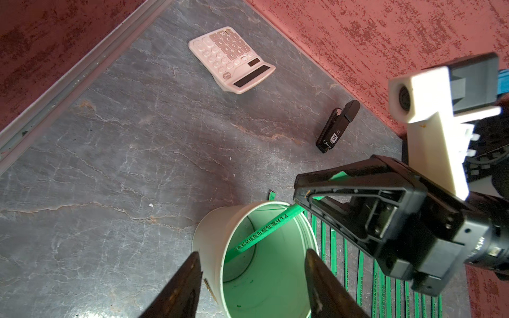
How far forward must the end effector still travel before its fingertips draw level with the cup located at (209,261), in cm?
4.4 cm
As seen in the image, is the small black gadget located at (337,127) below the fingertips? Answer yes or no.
no
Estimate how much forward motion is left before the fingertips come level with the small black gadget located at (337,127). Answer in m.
0.345 m
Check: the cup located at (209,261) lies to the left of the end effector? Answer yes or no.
yes
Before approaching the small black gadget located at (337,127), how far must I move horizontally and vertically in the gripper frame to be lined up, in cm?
right 20.0 cm / down 4.2 cm
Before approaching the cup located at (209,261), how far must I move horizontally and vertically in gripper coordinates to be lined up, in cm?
left 4.0 cm / down 6.6 cm
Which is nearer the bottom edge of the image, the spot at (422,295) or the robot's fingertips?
the spot at (422,295)
